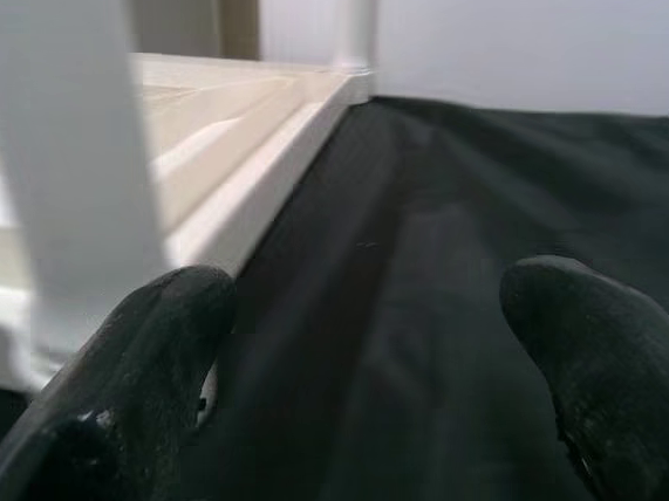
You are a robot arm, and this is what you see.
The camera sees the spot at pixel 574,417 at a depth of 0.08 metres.
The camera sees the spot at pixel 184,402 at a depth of 0.08 metres.
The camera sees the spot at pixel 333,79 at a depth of 0.52 metres.
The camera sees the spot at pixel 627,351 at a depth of 0.07 metres.
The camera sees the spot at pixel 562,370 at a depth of 0.08 metres.
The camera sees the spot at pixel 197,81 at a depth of 0.52 metres.
